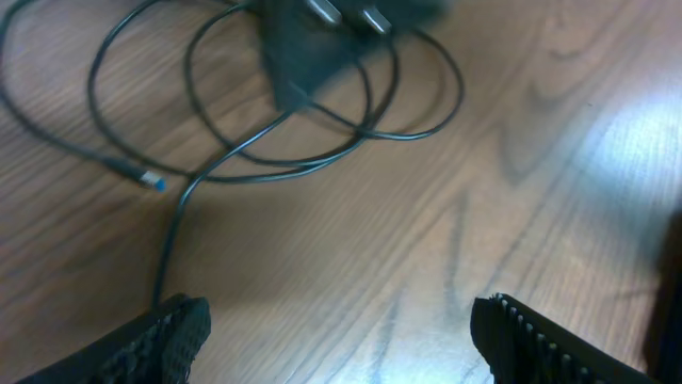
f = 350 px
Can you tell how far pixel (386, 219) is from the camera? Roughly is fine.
Approximately 28 centimeters.
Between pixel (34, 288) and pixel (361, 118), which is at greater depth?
Pixel (361, 118), by depth.
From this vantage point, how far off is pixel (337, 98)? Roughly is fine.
Depth: 31 centimeters.
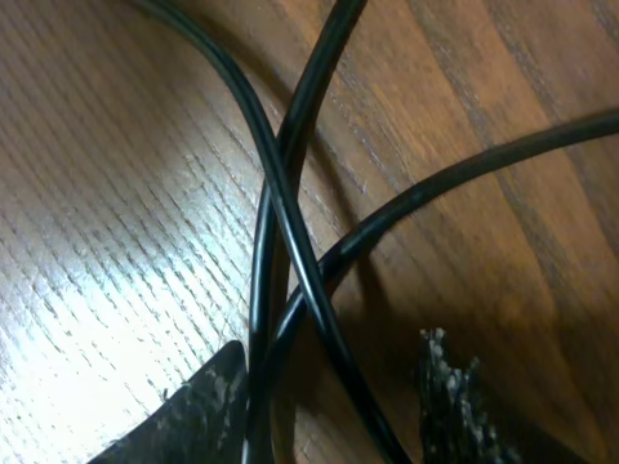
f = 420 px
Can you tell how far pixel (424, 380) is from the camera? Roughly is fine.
Approximately 9 centimeters.
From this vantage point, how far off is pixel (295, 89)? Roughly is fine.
Depth: 10 centimeters.
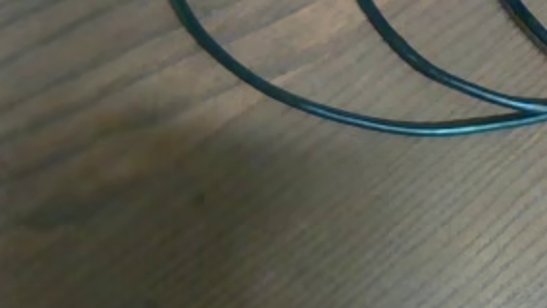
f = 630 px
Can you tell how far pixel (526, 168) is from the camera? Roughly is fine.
Approximately 23 centimeters.
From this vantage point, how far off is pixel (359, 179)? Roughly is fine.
Depth: 22 centimeters.
